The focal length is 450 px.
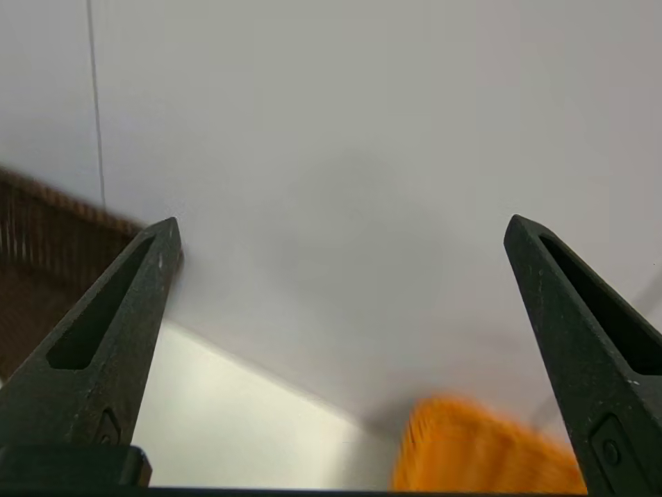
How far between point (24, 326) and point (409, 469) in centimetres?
35.7

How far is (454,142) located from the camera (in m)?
0.269

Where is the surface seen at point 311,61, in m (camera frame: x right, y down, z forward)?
(-0.012, -0.114, 0.278)

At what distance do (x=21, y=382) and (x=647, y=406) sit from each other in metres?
0.102

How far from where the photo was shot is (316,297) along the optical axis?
0.365 meters

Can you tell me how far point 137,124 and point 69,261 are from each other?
0.179 m

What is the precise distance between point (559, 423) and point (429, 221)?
18.1cm

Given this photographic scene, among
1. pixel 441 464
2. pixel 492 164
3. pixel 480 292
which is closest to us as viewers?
pixel 492 164

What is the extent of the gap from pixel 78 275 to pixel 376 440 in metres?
0.332

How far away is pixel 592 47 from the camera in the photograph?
225 millimetres

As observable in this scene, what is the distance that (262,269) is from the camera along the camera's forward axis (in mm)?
372

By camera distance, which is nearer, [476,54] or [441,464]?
[476,54]

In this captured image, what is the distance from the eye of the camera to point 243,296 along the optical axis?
0.396 metres

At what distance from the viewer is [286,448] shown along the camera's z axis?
14.74 inches

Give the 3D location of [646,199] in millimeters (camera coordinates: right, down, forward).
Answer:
(165, -25, 247)

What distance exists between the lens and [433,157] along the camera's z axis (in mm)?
278

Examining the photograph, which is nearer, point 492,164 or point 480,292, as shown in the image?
point 492,164

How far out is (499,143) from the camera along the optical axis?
260 millimetres

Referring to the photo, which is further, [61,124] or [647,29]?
[61,124]

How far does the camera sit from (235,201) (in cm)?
35.0

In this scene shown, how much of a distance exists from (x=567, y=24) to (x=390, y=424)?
12.72 inches

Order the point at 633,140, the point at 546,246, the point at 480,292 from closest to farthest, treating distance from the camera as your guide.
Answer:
1. the point at 546,246
2. the point at 633,140
3. the point at 480,292

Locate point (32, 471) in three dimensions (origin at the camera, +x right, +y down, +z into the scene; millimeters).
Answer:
(-39, 29, 56)
